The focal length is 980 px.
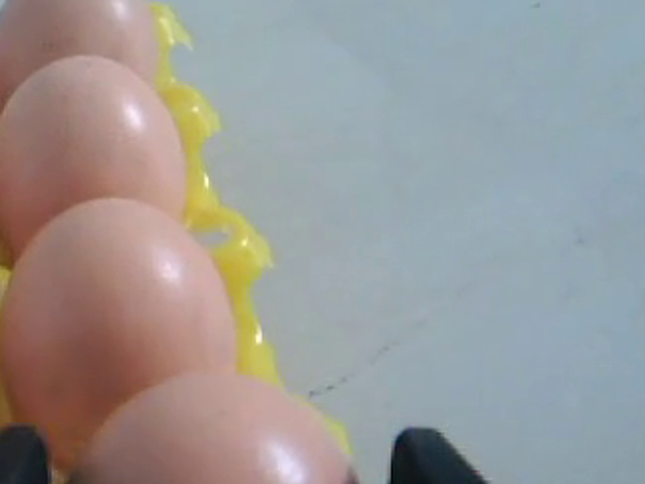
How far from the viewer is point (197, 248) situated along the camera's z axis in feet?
0.572

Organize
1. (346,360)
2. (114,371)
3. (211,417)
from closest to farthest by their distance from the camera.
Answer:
(211,417) → (114,371) → (346,360)

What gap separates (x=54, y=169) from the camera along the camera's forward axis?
0.635 ft

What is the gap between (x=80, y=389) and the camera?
16.2 cm

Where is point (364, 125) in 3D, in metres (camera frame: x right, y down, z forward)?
(0.012, -0.034, 0.292)

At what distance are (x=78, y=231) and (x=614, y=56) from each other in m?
0.197

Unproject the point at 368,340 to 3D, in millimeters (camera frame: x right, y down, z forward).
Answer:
(11, 24, 236)

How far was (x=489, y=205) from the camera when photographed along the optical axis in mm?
265

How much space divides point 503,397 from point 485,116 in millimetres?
98

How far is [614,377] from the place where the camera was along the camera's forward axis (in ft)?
0.742

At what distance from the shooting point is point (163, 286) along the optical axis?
16.4 centimetres

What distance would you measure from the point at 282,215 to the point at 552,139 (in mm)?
79

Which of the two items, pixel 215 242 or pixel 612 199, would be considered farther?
pixel 612 199

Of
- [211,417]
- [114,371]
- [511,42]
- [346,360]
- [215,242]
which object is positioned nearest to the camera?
[211,417]

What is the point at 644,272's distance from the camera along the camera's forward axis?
24.7 cm

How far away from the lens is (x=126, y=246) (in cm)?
16.5

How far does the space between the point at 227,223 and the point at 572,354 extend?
0.087m

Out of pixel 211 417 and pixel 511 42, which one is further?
pixel 511 42

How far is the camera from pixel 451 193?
0.270 metres

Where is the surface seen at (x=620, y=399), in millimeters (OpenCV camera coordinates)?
(64, 34, 222)

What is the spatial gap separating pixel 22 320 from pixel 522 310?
12.4 centimetres

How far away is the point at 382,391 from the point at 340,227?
54mm

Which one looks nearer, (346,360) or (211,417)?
(211,417)
